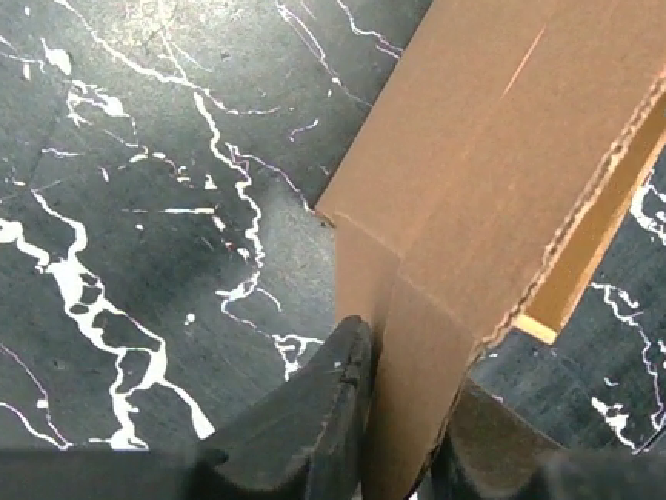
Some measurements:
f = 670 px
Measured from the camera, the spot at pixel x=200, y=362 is 266 mm away.
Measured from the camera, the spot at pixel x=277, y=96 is 251 mm away.
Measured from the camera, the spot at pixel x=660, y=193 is 297 mm away.
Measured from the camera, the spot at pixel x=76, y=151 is 240 mm away.
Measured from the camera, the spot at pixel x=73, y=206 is 244 mm away.
